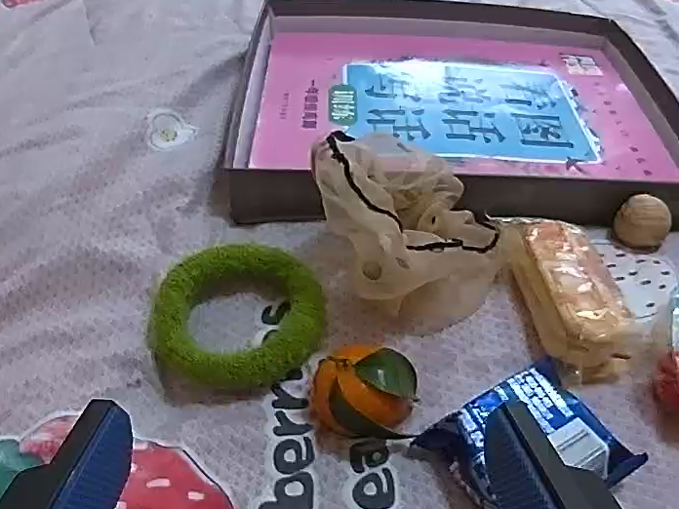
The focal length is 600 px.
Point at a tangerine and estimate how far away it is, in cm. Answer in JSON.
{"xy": [360, 390], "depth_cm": 22.1}
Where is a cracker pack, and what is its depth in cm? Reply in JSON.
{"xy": [573, 300], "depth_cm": 23.7}
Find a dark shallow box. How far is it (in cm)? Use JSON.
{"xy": [583, 197], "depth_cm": 30.7}
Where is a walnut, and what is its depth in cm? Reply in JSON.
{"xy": [643, 222], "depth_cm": 29.2}
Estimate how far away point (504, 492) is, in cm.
10.2
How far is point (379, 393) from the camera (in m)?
0.222
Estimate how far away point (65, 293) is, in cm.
27.6
